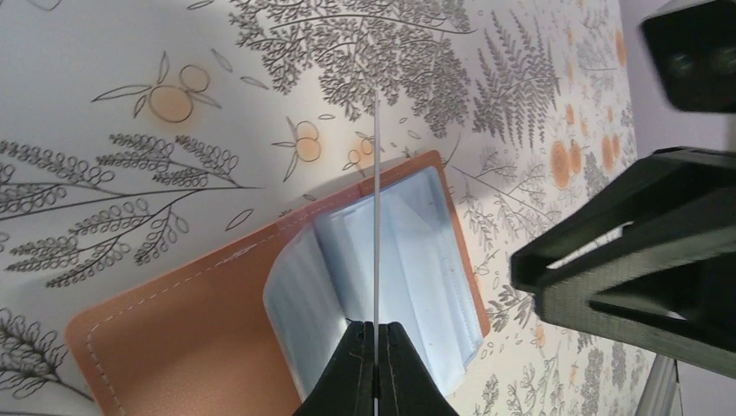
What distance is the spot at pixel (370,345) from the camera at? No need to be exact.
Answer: 8cm.
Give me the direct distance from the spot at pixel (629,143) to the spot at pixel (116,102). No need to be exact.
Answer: 57cm.
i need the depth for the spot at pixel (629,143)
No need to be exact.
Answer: 49cm.
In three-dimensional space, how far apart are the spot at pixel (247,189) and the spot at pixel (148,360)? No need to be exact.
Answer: 6cm.
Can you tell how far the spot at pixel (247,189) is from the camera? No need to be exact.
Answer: 12cm.
